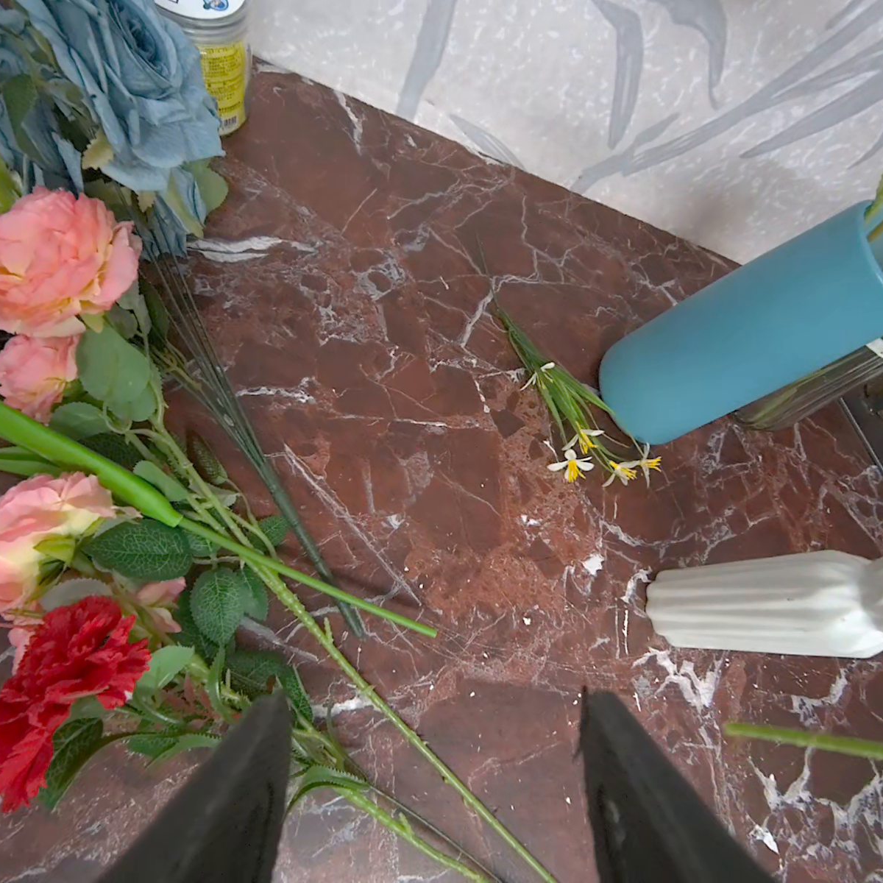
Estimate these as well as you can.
**Could the gripper sweep through the whole right half of the photo and hit the blue vase at (834,289)?**
yes

**For a vector drawn from the red carnation at (83,657) to the blue vase at (834,289) in image coordinates, does its horizontal component point right or left?**
right

**If the red carnation at (83,657)'s image x-coordinate (increasing rightward) were mistakenly reported using the small white ribbed vase at (829,602)'s, would the value be too small or too large?**
too large

